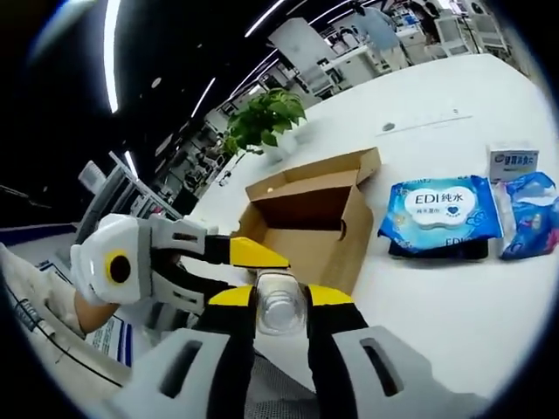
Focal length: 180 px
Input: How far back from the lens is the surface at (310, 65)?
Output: Close to 409 centimetres.
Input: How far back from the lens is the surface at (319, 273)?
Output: Close to 30 centimetres.
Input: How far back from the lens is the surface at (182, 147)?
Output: Close to 553 centimetres.
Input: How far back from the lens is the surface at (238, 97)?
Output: Close to 534 centimetres.
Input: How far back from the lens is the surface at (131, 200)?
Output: Close to 273 centimetres.
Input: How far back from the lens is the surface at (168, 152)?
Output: Close to 533 centimetres.
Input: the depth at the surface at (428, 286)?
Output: Depth: 16 centimetres.
